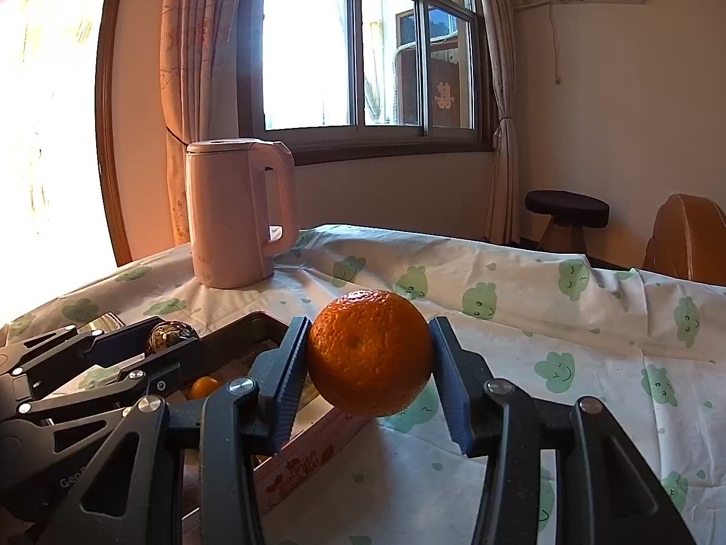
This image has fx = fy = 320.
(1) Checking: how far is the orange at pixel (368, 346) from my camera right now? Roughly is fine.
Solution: ~10 cm
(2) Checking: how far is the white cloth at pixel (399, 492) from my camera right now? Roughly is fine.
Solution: ~16 cm
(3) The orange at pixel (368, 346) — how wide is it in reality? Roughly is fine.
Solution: ~4 cm
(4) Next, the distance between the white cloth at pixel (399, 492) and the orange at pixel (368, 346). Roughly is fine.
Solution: ~15 cm
